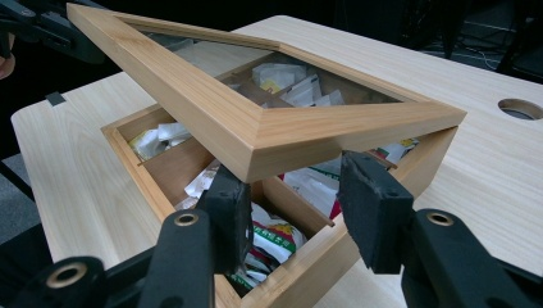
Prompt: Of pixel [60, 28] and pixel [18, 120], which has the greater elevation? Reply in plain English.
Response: It's pixel [60, 28].

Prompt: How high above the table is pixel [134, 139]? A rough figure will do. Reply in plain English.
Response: It's 6 centimeters up.

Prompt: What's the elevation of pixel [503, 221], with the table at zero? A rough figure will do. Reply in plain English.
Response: Its height is 0 centimeters.

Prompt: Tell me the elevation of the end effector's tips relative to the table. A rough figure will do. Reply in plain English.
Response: The drop is 14 centimeters.

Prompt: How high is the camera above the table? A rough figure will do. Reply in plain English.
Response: The camera is at 23 centimeters.

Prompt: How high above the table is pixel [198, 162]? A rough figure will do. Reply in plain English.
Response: Its height is 5 centimeters.

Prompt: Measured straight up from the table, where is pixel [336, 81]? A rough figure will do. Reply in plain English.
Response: It's 8 centimeters up.

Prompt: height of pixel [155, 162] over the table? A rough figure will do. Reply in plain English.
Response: It's 7 centimeters up.

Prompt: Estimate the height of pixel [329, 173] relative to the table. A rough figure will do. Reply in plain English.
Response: It's 8 centimeters up.

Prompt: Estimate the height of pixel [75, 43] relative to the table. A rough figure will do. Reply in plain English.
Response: It's 16 centimeters up.

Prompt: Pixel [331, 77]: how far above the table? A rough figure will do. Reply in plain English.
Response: Its height is 8 centimeters.

